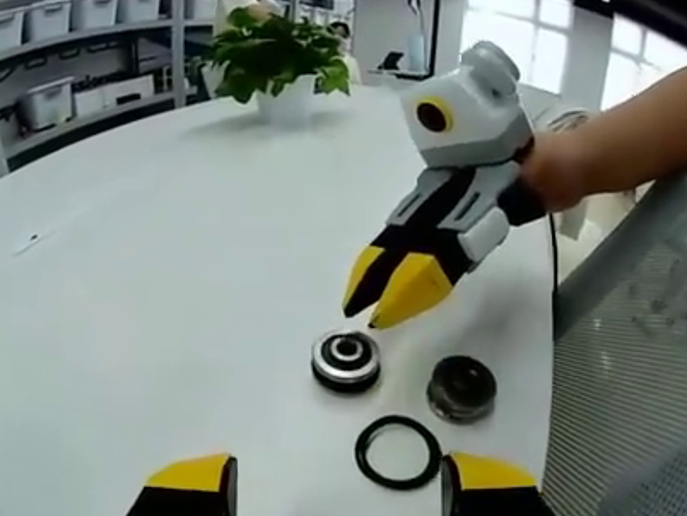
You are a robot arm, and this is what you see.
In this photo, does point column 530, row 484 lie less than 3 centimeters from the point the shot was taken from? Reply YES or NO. NO
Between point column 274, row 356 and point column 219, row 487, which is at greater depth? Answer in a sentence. Point column 274, row 356 is further away.
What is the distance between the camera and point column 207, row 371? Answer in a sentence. The depth is 21.8 centimeters.
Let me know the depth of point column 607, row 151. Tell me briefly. Maybe 22.3 centimeters.
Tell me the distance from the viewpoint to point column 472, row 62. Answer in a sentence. I'd say 19.8 centimeters.
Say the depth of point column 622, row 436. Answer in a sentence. I'd estimate 15.7 centimeters.
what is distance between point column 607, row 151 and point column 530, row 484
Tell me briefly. Looks like 26.3 centimeters.
